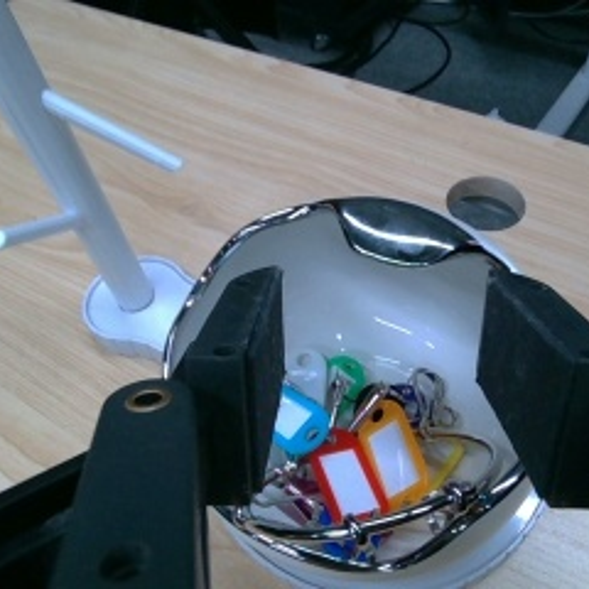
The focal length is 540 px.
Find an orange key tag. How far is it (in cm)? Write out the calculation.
Position in the image: (388, 447)
Edge pixels: (372, 464), (417, 444)
Span in pixels = √((417 - 372)² + (464 - 444)²) = 49 px
Real span ≈ 1.8 cm
Depth = focal length × real span / span in pixels = 540 × 1.8 / 49 = 19.8 cm
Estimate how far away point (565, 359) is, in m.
0.075
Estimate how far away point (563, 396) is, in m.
0.075
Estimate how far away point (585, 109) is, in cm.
139.2
